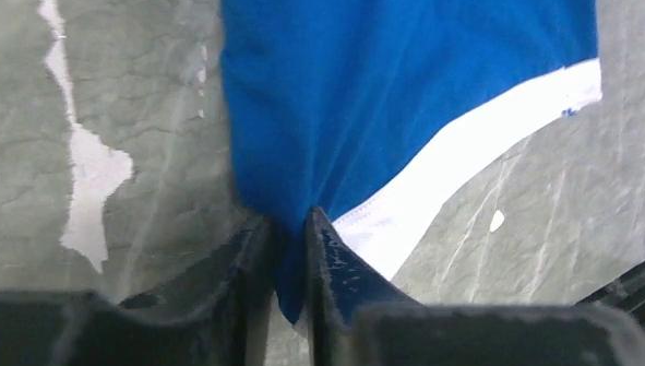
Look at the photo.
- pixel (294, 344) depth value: 0.170 metres
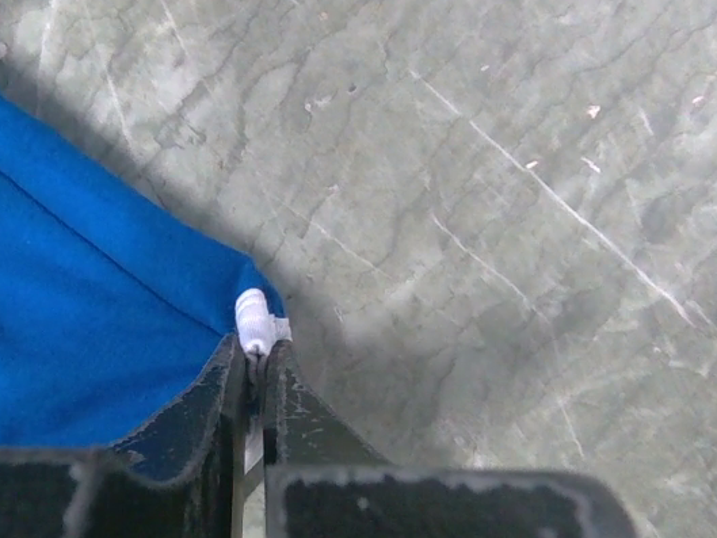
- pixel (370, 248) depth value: 0.149 metres
